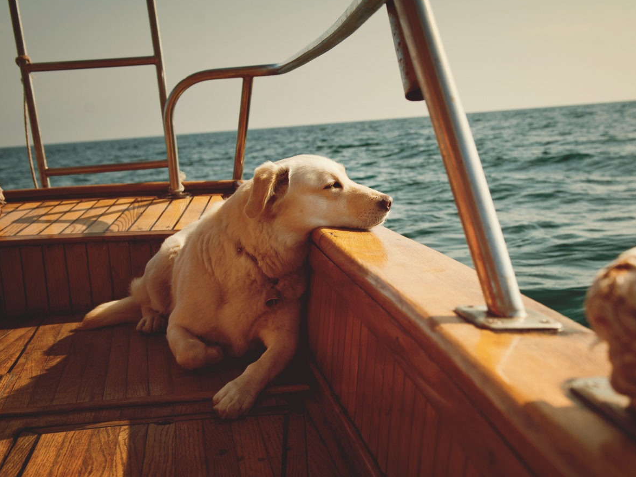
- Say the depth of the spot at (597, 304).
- 60.7 cm or so.
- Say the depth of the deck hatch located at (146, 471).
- 112.6 cm or so.
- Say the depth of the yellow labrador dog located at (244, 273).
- 149.0 cm or so.
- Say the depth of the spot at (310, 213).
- 146.3 cm or so.
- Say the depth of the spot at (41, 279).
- 194.7 cm or so.
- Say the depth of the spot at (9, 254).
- 191.1 cm or so.
